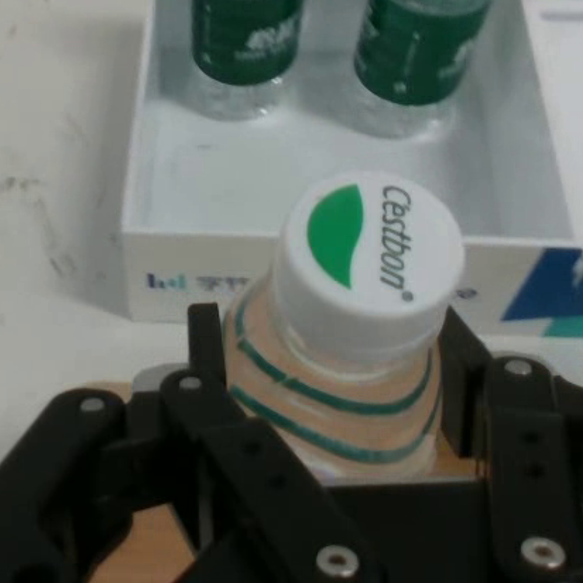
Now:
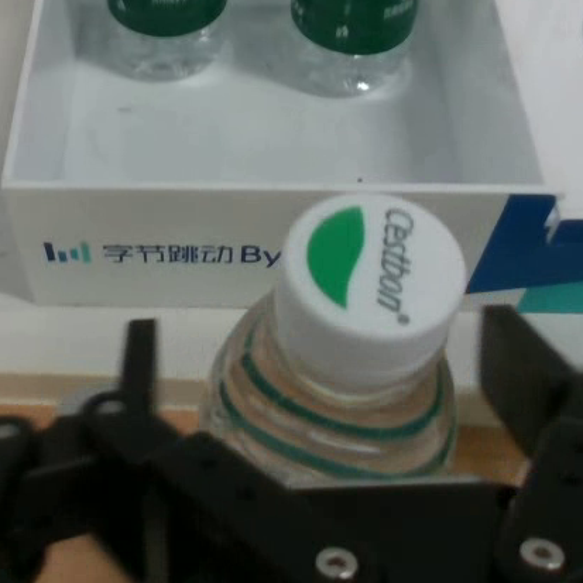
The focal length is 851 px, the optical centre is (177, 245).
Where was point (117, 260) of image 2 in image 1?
[208, 288]
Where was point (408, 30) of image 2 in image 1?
[457, 84]
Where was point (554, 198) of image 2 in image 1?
[581, 251]
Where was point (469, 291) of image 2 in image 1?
[506, 318]
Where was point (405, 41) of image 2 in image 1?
[454, 93]
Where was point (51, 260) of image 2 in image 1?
[151, 287]
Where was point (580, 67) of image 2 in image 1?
out of view
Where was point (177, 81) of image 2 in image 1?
[248, 120]
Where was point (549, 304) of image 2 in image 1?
[572, 330]
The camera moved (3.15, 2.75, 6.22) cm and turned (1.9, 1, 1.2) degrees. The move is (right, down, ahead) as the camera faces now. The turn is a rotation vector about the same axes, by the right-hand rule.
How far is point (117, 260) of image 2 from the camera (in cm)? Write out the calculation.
Match in image 1: (208, 288)
Lens distortion: small
With the camera's turn undone = (208, 288) rotated by (-1.9, -1, -1.2) degrees = (194, 316)
Disparity in x = 194 - 117 = 77 px
Pixels from centre = 194 - 177 = 17 px
Depth = (focal length · move right - pixels from centre · move ahead) / disparity = (851 · 3.15 - 17 · 6.22) / 77 = (2680.65 - 105.74) / 77 = 2574.91 / 77 = 33.4 cm
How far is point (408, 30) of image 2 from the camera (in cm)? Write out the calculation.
Match in image 1: (457, 84)
Lens distortion: small
With the camera's turn undone = (457, 84) rotated by (-1.9, -1, -1.2) degrees = (436, 108)
Disparity in y = 108 - 30 = 78 px
Pixels from centre = 108 - 245 = -137 px
Depth = (focal length · move down - pixels from centre · move ahead) / disparity = (851 · 2.75 - (-137) · 6.22) / 78 = (2340.25 - (-852.14)) / 78 = 3192.39 / 78 = 40.9 cm
